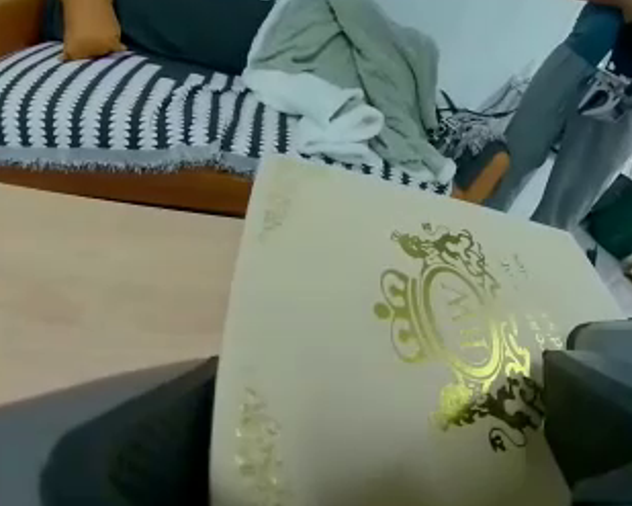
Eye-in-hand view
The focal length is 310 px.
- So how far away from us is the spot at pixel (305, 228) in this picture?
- Approximately 9.3 centimetres.
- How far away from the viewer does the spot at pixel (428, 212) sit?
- Its depth is about 10.8 centimetres.
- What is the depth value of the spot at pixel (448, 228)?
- Depth: 10.7 centimetres.
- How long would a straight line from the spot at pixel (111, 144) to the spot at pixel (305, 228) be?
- Looks like 70.3 centimetres.
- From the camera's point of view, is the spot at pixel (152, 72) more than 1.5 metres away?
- No
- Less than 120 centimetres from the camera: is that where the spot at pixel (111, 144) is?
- Yes
